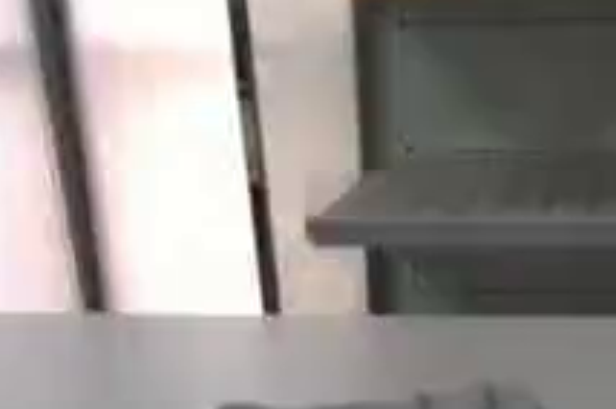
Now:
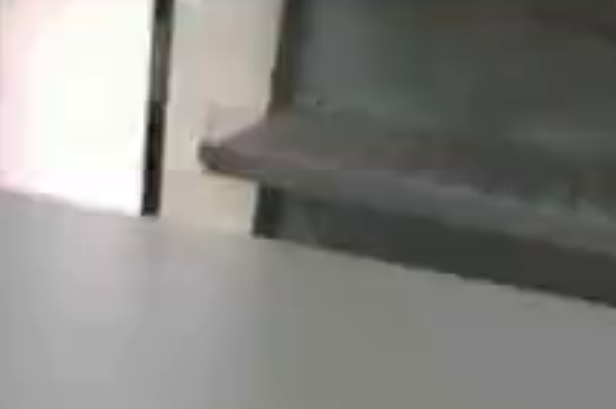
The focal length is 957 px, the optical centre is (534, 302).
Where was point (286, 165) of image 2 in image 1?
[386, 224]
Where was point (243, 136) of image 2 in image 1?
[341, 204]
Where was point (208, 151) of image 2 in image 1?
[313, 227]
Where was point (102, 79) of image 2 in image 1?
[201, 172]
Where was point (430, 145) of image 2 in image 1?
[528, 173]
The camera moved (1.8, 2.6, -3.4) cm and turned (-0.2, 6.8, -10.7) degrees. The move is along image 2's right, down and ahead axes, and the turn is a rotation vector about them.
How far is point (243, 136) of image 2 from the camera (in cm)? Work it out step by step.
In image 1: (341, 204)
Lens distortion: small
Without the rotation = (341, 204) rotated by (0.2, -6.8, 10.7) degrees = (243, 152)
Parallax in y = 152 − 136 = 16 px
Pixels from centre = 152 − 302 = -150 px
Depth = (focal length × move down − pixels from centre × move ahead) ÷ parallax = (957 × 2.6 − (-150) × (-3.4)) ÷ 16 = (2488.2 − 510) ÷ 16 = 1978.2 ÷ 16 = 123.6 cm
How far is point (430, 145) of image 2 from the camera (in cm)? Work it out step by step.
In image 1: (528, 173)
Lens distortion: small
Without the rotation = (528, 173) rotated by (0.2, -6.8, 10.7) degrees = (439, 159)
Parallax in y = 159 − 145 = 14 px
Pixels from centre = 159 − 302 = -143 px
Depth = (focal length × move down − pixels from centre × move ahead) ÷ parallax = (957 × 2.6 − (-143) × (-3.4)) ÷ 14 = (2488.2 − 486.2) ÷ 14 = 2002 ÷ 14 = 143.0 cm
